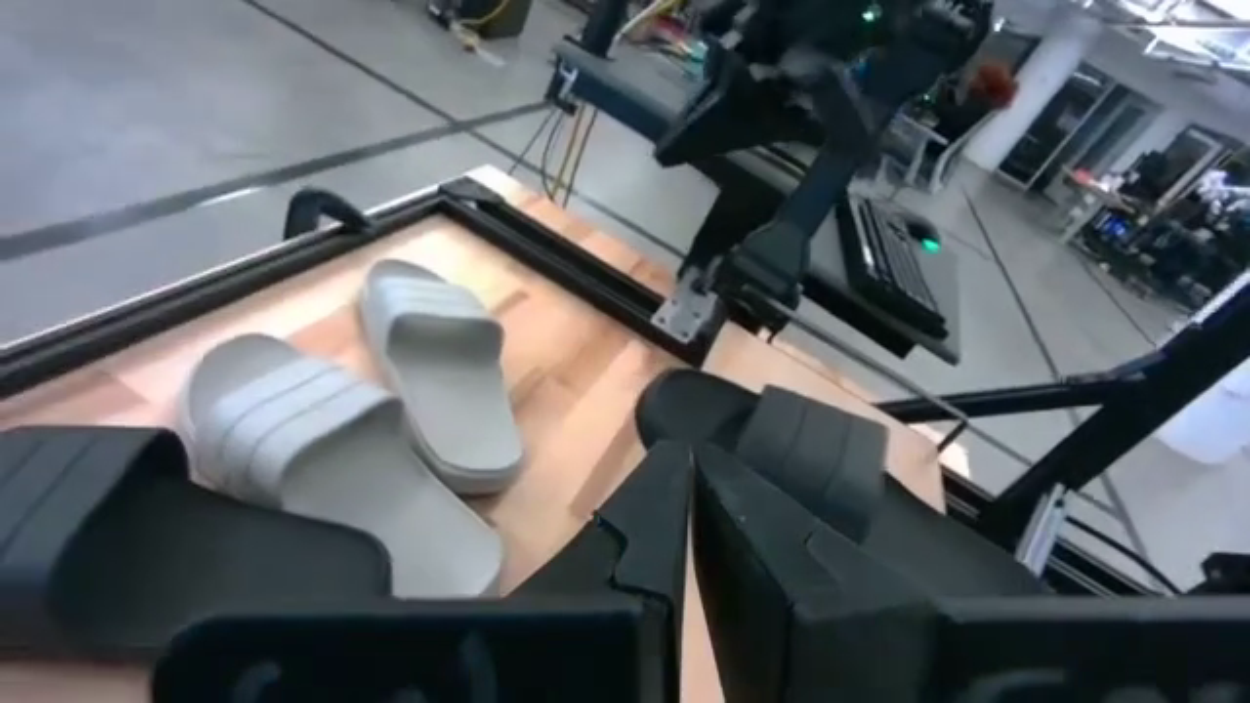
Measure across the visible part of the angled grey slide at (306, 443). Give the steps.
True size ~ 23.5 cm
Edge pixels: (193, 376), (500, 558)
Size in the image = sqrt((500 - 193)**2 + (558 - 376)**2) = 357 px
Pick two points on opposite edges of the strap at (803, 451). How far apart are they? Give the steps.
True size ~ 7.2 cm
Edge pixels: (746, 423), (881, 490)
Size in the image = sqrt((881 - 746)**2 + (490 - 423)**2) = 151 px
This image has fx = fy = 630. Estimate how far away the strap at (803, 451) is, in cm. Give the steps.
Depth = focal length * true size / size in the image = 630 * 7.2 / 151 = 30.0 cm
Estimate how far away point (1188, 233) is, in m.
4.72
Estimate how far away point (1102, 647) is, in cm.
3.5
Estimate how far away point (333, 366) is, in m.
0.43
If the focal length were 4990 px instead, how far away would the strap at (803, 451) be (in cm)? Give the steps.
Depth = focal length * true size / size in the image = 4990 * 7.2 / 151 = 237.9 cm
